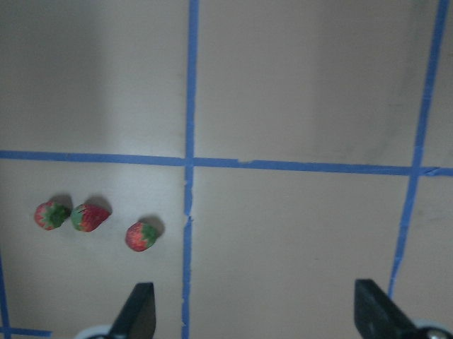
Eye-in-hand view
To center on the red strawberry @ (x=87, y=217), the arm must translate left.
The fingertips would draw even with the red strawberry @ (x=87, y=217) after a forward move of 7.5 inches.
